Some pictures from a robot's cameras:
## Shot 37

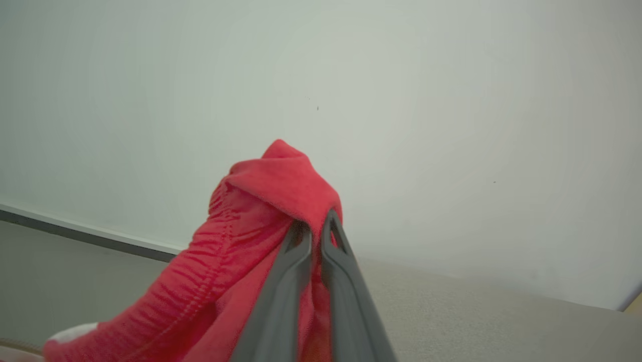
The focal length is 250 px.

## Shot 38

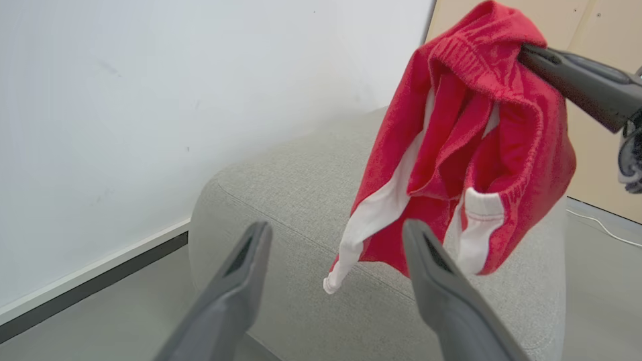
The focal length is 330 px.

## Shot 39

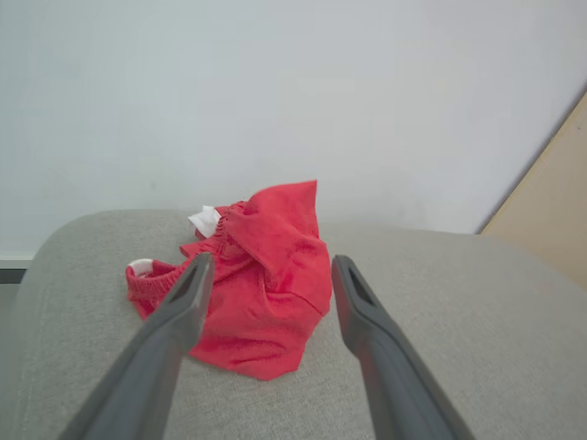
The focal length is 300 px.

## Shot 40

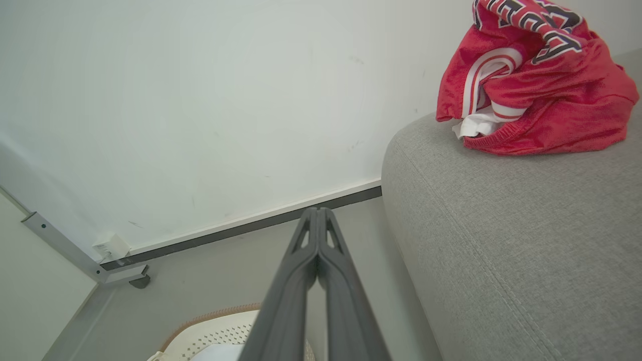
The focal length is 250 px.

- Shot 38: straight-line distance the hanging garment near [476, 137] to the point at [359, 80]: 112.7cm.
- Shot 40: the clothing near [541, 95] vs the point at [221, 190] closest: The clothing near [541, 95].
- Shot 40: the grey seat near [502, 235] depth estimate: 22.4cm.
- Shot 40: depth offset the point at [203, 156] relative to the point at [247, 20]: 19.4cm.
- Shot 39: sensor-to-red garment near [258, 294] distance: 18.0cm.
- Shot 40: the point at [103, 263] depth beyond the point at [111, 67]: 32.9cm.
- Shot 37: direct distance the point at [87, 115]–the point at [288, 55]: 56.7cm.
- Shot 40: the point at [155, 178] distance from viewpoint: 78.7cm.
